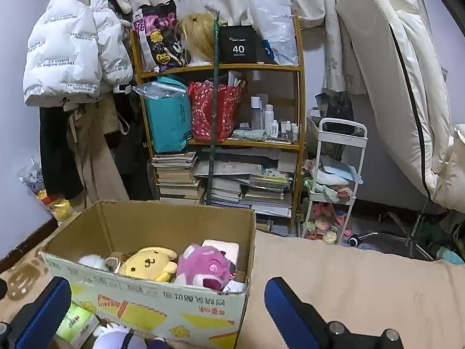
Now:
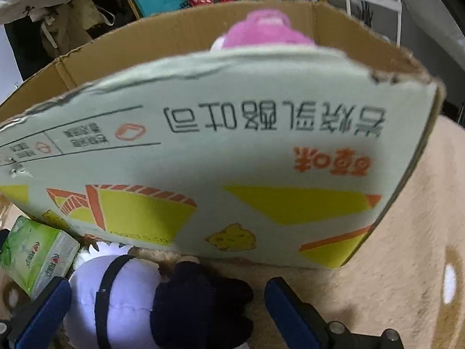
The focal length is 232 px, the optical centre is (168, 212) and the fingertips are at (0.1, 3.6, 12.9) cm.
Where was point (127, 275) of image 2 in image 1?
[134, 342]
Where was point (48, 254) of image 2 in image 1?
[84, 324]
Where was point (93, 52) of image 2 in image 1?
[122, 209]
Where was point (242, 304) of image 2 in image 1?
out of view
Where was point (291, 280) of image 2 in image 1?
out of view
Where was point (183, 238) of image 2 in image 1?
[158, 329]
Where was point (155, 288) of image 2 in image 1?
out of view
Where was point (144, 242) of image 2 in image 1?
[138, 327]
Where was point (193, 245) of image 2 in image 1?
[162, 332]
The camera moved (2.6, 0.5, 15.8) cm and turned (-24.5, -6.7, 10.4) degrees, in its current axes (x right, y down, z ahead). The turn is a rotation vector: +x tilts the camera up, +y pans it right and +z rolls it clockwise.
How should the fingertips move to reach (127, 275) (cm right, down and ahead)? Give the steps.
Same point in image 1: (134, 342)
Lens distortion: too large to triangulate
Estimated depth ≈ 11.1 cm
Right of the camera = (x - centre x) * depth / focal length = (127 - 168) * 11.1 / 232 = -2.0 cm
Down from the camera = (y - centre y) * depth / focal length = (275 - 212) * 11.1 / 232 = 3.0 cm
From the fingertips = (right, down, depth) - fingertips = (-2.0, 3.0, 11.1) - (0.1, 3.6, 12.9) = (-2.1, -0.6, -1.8) cm
Would closing now pinch that exact spot? maybe
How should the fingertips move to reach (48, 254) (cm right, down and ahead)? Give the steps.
Same point in image 1: (84, 324)
Lens distortion: noticeable, but triangulation still works here
With the camera's turn undone = (84, 324) rotated by (24.5, 6.7, -10.4) degrees = (131, 225)
Disparity in x = 131 - 48 = 83 px
Pixels from centre = 131 - 168 = -37 px
Depth = (focal length * move right - pixels from centre * move ahead) / disparity = (232 * 2.6 - (-37) * 15.8) / 83 = (603.2 - (-584.6)) / 83 = 1187.8 / 83 = 14.3 cm
Right of the camera ≈ -8.2 cm
Down from the camera ≈ 2.9 cm
From the fingertips = (right, down, depth) - fingertips = (-8.2, 2.9, 14.3) - (0.1, 3.6, 12.9) = (-8.3, -0.7, 1.4) cm
Would closing now pinch that exact spot? no
